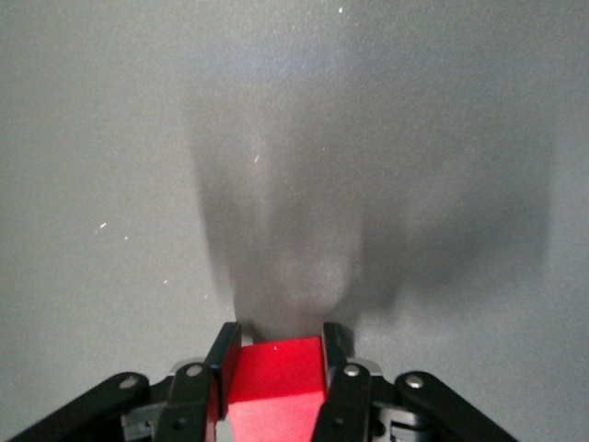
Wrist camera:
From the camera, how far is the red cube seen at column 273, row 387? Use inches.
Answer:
5.1 inches or so.
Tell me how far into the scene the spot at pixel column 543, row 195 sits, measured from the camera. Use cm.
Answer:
Close to 12.6 centimeters.
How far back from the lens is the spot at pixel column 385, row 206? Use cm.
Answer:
Its depth is about 13.7 centimeters.
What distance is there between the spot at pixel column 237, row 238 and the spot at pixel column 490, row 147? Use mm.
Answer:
Roughly 102 millimeters.
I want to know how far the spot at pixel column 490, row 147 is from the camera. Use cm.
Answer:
Estimated at 12.6 centimeters.
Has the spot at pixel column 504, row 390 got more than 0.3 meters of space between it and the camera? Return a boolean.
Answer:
false
